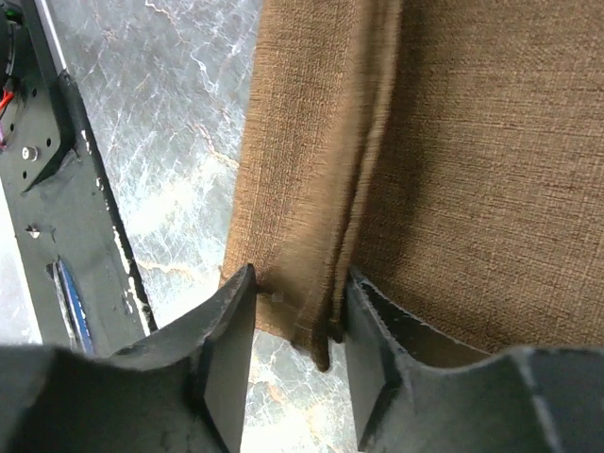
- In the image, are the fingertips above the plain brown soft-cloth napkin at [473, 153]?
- No.
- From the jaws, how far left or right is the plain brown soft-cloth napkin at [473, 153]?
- Approximately 5.3 cm right.
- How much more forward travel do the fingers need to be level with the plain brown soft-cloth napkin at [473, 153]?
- The plain brown soft-cloth napkin at [473, 153]: 1.4 cm.
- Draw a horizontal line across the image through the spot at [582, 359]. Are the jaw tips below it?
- No.
